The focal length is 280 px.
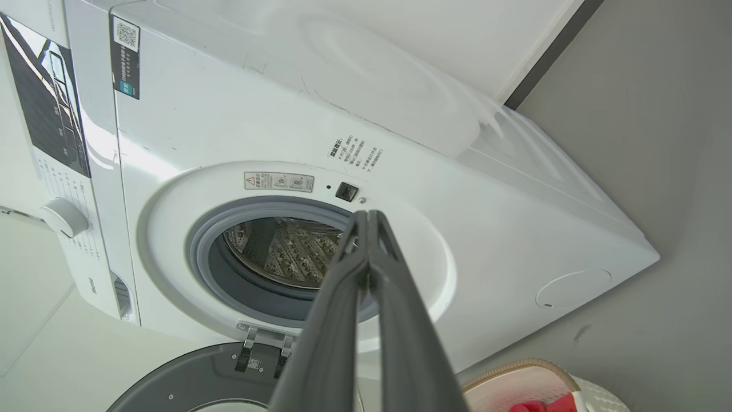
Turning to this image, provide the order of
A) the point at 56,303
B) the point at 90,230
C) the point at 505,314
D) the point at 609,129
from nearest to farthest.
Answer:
the point at 90,230 → the point at 505,314 → the point at 609,129 → the point at 56,303

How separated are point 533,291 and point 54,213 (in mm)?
681

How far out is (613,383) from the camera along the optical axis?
0.405 m

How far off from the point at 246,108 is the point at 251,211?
148 mm

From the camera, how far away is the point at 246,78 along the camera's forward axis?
238 mm

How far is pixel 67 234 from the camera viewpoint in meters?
0.364

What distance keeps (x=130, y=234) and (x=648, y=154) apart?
2.708 feet

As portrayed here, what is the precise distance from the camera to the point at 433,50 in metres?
0.755

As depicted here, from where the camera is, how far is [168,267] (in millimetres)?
448

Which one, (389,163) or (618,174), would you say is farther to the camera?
(618,174)

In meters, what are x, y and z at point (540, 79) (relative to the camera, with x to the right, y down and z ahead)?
(0.505, -0.348, 0.787)

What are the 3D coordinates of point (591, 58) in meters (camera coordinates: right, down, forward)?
(0.540, -0.339, 0.639)

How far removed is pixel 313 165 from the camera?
0.290 m

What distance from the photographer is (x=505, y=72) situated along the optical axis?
788mm

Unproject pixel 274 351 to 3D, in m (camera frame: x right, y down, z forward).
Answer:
(-0.179, 0.302, 0.563)

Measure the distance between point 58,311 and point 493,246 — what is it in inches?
55.40

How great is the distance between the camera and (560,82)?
709 millimetres

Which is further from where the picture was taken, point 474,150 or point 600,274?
point 600,274

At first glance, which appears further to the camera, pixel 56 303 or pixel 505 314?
pixel 56 303

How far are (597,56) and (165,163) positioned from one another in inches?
34.41

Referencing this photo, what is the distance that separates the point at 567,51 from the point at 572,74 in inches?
3.67

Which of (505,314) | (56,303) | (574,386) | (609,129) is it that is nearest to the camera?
(574,386)

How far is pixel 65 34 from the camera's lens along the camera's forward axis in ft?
0.722
